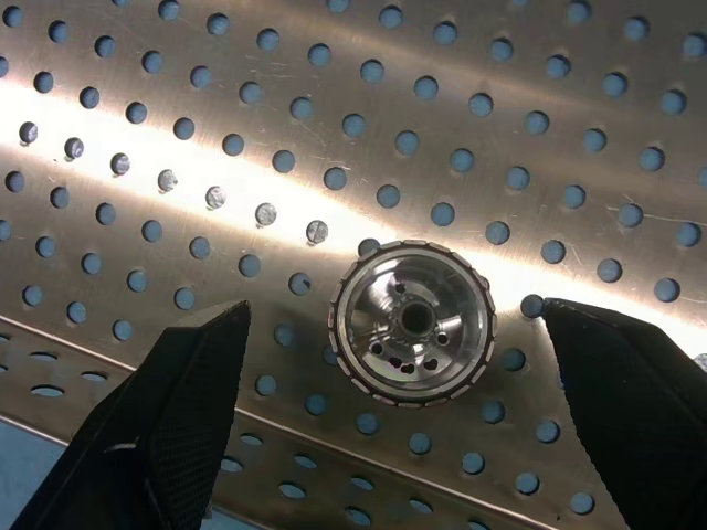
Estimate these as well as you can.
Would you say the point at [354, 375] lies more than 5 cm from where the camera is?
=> yes
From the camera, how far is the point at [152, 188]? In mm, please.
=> 136
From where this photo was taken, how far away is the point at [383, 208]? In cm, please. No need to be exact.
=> 13
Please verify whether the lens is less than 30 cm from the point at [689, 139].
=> yes
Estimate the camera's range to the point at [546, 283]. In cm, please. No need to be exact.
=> 12
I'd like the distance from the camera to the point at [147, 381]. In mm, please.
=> 66
